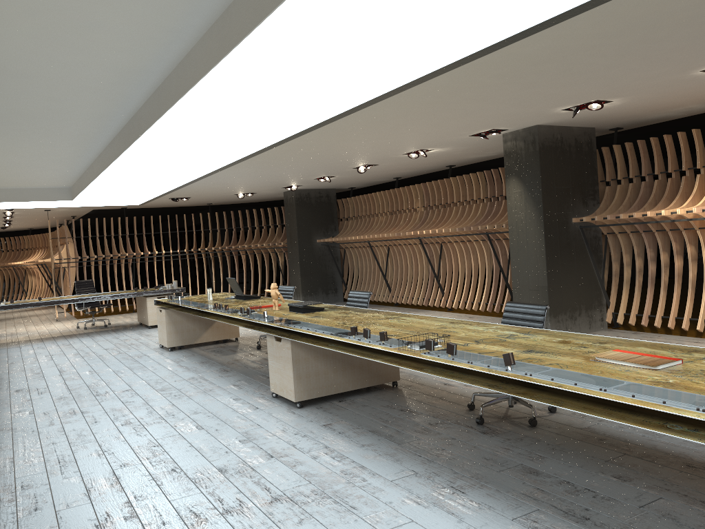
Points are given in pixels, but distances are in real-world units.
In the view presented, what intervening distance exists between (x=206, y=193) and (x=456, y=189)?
5.80 meters

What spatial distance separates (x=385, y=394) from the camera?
5.71 m

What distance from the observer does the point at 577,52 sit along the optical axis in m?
4.71

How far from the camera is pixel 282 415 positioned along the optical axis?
17.2ft

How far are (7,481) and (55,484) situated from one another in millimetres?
402

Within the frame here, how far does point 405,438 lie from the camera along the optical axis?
4.42m

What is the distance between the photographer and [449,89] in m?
5.59

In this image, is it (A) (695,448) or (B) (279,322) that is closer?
(A) (695,448)

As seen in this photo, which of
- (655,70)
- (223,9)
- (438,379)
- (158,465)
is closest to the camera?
(223,9)

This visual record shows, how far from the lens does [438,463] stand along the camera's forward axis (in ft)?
12.8

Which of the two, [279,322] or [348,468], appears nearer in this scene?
[348,468]

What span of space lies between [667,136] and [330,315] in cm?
496

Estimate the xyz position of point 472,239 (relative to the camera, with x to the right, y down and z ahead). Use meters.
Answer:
(2.13, -0.26, 10.81)

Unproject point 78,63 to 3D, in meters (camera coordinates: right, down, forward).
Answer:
(-1.84, -1.28, 4.10)

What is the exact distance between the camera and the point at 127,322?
13.6 m

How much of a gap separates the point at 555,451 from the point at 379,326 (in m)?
1.61

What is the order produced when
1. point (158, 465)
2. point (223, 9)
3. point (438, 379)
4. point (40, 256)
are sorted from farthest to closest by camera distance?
point (40, 256)
point (438, 379)
point (158, 465)
point (223, 9)

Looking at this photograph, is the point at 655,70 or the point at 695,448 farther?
the point at 655,70

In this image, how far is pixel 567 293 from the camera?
805cm

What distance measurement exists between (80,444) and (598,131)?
768 centimetres

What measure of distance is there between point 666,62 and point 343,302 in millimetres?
10328

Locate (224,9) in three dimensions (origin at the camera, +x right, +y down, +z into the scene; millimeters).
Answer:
(-708, -1344, 3364)

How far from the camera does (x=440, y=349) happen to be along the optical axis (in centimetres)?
372
